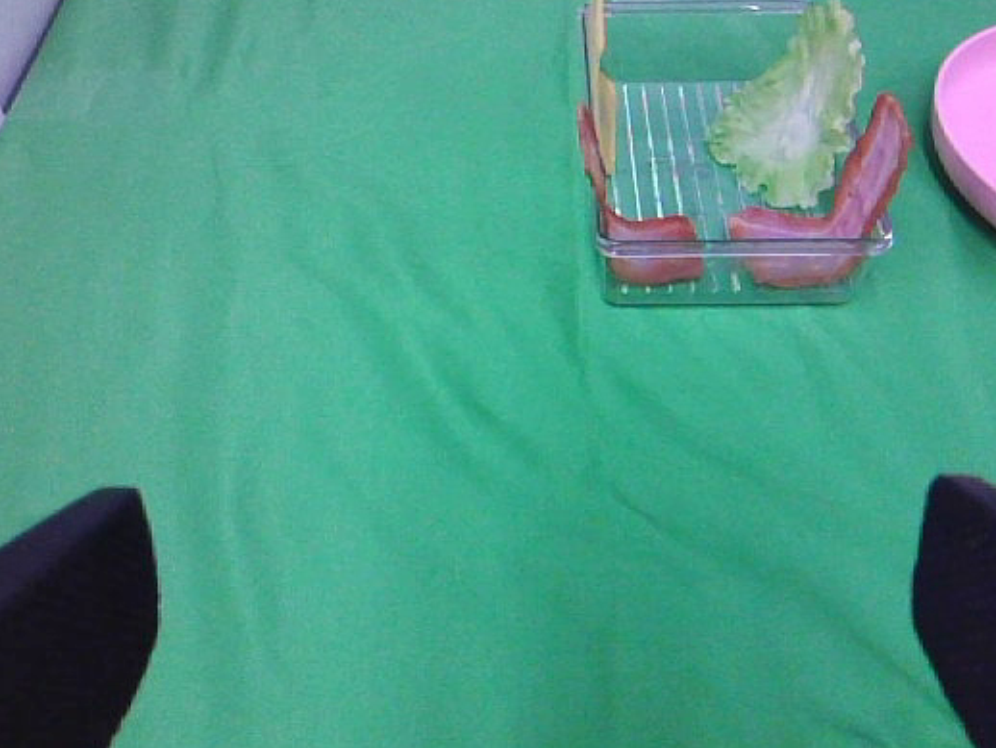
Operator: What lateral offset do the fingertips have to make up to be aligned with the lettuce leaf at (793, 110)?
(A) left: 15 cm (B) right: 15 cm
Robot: B
